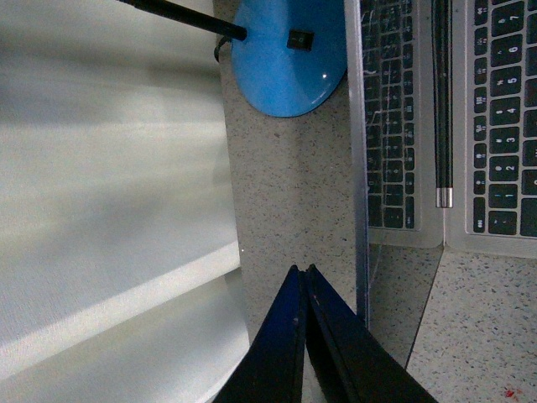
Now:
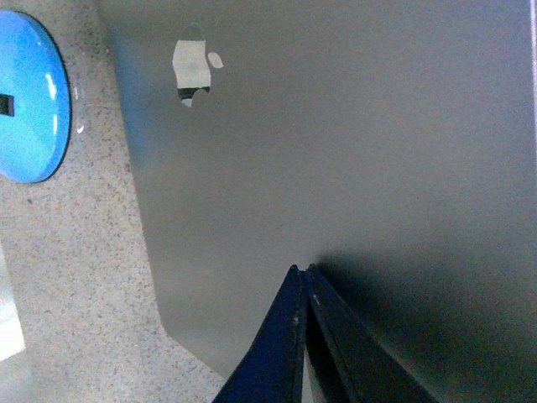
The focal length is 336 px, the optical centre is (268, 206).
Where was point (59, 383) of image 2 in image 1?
hidden
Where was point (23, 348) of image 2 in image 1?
[240, 265]
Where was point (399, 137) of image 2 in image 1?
out of view
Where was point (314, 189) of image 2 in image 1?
out of view
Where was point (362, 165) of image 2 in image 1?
out of view
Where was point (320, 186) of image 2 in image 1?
out of view
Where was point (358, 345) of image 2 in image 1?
on the gripper
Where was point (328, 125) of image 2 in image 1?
out of view
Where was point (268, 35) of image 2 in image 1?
out of view
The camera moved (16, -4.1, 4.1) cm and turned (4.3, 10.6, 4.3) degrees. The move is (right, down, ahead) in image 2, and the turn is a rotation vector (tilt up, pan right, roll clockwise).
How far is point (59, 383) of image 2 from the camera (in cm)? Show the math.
In image 1: hidden, so can't triangulate
Depth by eye ≈ 33.8 cm
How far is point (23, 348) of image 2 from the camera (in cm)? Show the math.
In image 1: (240, 265)
Lens distortion: small
Without the rotation = (240, 265) rotated by (-4.3, -10.6, -4.3) degrees = (180, 298)
Disparity in x = 180 − 23 = 157 px
Pixels from centre = 180 − 268 = -88 px
Depth = (focal length × move right − pixels from centre × move ahead) ÷ disparity = (336 × 16 − (-88) × 4.1) ÷ 157 = (5376 − (-360.8)) ÷ 157 = 5736.8 ÷ 157 = 36.5 cm
